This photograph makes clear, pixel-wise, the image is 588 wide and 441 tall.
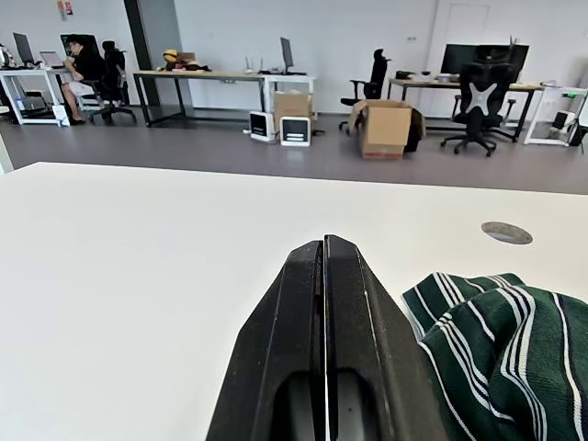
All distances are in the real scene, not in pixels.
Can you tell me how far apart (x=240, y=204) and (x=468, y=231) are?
302mm

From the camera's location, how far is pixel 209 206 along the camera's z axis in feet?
1.249

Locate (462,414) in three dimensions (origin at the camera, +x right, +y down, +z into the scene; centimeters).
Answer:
(8.5, 9.6, 14.9)

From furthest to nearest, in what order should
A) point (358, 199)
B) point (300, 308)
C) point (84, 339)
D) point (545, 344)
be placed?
point (358, 199)
point (84, 339)
point (545, 344)
point (300, 308)

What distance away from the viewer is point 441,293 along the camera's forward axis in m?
0.217

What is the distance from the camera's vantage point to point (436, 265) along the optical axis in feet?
0.968

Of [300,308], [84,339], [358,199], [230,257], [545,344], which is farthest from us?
[358,199]

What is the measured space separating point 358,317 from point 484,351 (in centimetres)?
13.4

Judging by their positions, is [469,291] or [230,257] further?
[230,257]

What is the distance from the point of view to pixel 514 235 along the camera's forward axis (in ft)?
1.139

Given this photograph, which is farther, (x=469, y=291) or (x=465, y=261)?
(x=465, y=261)

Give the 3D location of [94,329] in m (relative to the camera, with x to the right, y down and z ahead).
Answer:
(-0.158, 0.071, 0.210)

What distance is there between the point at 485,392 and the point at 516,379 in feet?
0.059

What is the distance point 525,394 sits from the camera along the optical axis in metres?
0.129

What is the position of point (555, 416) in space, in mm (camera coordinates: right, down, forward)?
(110, 79, 118)

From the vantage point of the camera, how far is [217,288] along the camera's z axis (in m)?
0.250

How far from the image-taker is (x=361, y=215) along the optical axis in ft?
1.241

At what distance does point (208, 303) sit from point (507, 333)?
0.689ft

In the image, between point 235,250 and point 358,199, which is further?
point 358,199

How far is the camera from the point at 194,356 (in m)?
0.194

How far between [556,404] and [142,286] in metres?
0.288

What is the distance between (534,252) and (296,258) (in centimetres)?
35.8

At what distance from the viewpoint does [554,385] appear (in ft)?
0.406
